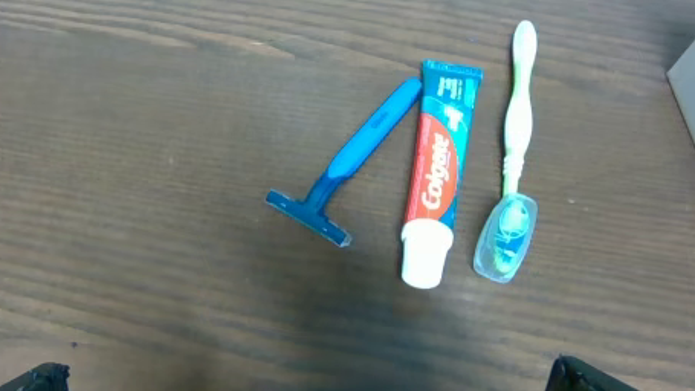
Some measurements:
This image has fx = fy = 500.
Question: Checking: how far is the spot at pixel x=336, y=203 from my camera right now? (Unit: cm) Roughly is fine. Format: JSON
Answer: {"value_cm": 24}

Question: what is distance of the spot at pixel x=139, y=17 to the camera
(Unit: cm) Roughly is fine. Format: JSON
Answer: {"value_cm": 30}

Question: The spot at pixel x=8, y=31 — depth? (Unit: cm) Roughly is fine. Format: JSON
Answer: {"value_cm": 28}

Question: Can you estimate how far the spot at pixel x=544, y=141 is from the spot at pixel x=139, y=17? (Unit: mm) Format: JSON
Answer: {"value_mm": 251}

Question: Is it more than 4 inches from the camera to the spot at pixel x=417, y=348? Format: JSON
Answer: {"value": true}

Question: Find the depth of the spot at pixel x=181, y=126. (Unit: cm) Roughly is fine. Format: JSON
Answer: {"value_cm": 26}

